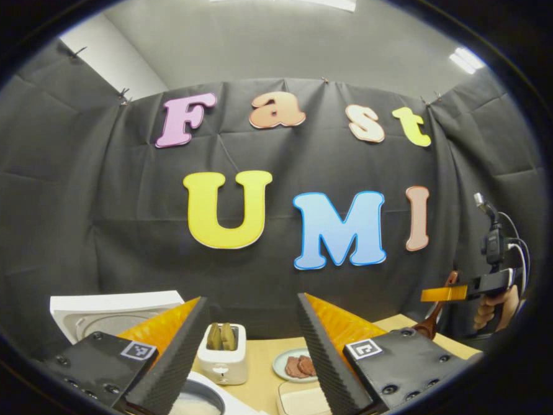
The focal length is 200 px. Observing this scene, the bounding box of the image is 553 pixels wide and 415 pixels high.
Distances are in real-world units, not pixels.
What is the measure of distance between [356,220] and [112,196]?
3.559 ft

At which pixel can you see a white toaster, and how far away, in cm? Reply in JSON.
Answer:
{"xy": [223, 356], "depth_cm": 36.8}

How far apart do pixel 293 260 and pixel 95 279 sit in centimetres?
92.3

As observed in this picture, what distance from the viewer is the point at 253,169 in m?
0.787

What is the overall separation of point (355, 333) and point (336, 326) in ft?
0.049

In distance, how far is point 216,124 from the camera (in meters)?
0.833

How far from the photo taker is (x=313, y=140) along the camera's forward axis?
788mm

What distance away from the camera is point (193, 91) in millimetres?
878

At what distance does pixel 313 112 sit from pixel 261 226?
0.633 meters

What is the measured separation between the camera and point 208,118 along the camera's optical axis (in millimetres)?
840

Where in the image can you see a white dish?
(303, 402)

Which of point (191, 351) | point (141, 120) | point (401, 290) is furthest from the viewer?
point (141, 120)

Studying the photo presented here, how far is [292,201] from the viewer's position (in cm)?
75.5

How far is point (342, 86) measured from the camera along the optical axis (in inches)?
33.21

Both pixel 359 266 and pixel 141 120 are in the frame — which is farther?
pixel 141 120

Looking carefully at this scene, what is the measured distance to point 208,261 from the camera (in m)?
0.709

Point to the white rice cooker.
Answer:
(199,409)

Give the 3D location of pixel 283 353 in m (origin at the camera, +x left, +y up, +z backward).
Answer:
(-0.052, -0.602, -0.543)

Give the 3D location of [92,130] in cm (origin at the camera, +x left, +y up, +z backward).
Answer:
(92.5, 47.8, -61.4)

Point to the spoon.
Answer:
(427,324)

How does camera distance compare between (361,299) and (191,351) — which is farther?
(361,299)
